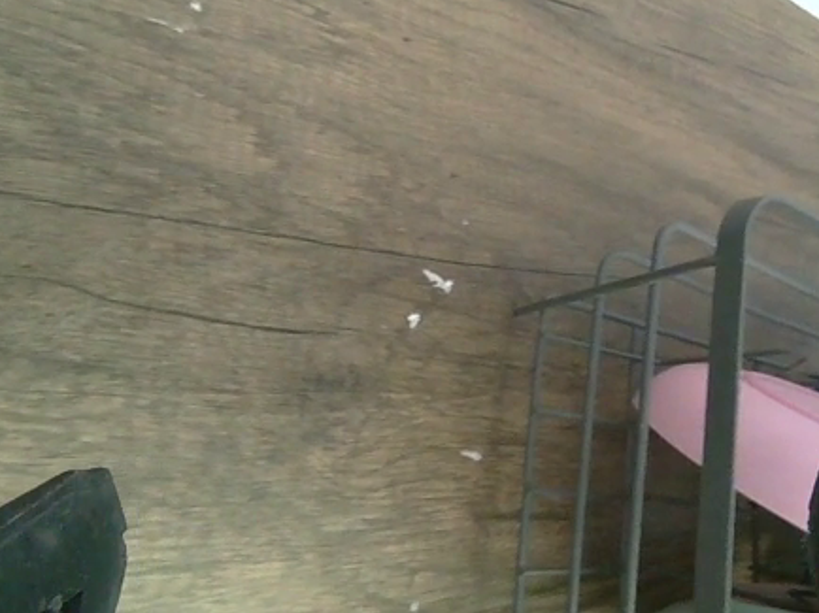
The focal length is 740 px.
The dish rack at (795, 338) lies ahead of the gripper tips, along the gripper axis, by 32.5 cm.
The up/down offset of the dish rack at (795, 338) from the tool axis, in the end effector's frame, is 18.0 cm down.
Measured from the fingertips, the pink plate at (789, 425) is 20.6 cm away.
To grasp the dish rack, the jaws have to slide right.
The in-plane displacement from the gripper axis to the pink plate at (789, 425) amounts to 11.6 cm right and 9.8 cm down.
